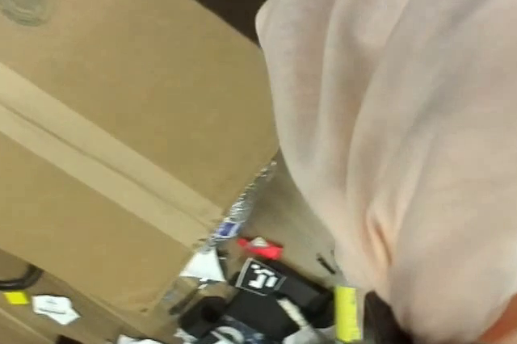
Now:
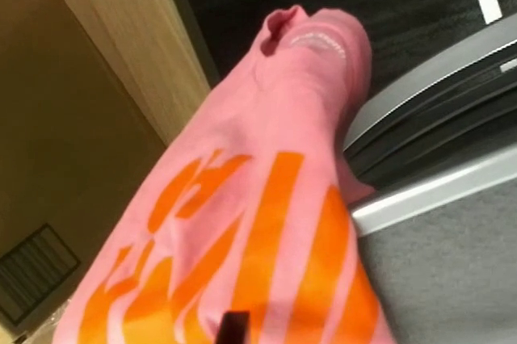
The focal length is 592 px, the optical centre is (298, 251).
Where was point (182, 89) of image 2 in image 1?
out of view
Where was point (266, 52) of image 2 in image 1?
out of view
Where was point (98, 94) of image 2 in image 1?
out of view
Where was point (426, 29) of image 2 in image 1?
out of view
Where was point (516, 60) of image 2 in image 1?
out of view
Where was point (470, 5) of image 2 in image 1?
out of view
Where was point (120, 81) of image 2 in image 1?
out of view
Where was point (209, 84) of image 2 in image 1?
out of view
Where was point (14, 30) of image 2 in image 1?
out of view
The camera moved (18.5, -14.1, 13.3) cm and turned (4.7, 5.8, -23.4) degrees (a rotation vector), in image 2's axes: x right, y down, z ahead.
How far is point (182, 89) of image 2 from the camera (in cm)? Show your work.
In image 1: out of view, so can't triangulate
Depth ~ 53.8 cm
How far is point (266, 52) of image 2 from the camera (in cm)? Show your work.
In image 1: out of view, so can't triangulate
Depth ~ 26.5 cm
